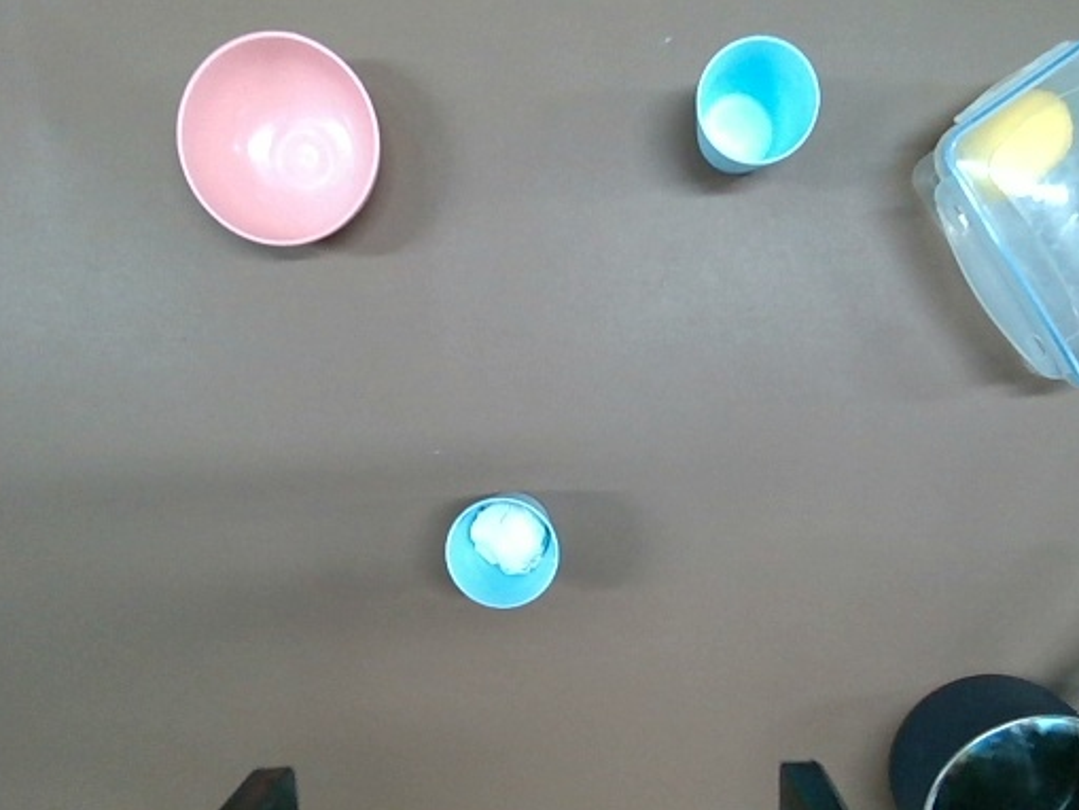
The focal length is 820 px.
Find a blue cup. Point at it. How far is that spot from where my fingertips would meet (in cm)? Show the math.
Where the fingertips would meet: at (542, 775), depth: about 16.4 cm
Blue cup: at (757, 96), depth: about 56.7 cm
Ahead = object depth - fingertip depth = 56.7 - 16.4 = 40.3 cm
Right of the fingertips: about 12.3 cm
Down from the fingertips: about -32.3 cm
Straight-line distance = sqrt(ahead^2 + right^2 + down^2) = sqrt(40.3^2 + 12.3^2 + (-32.3)^2) = 53.1 cm
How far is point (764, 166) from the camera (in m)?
0.54
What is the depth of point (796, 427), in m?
0.62
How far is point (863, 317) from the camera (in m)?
0.61
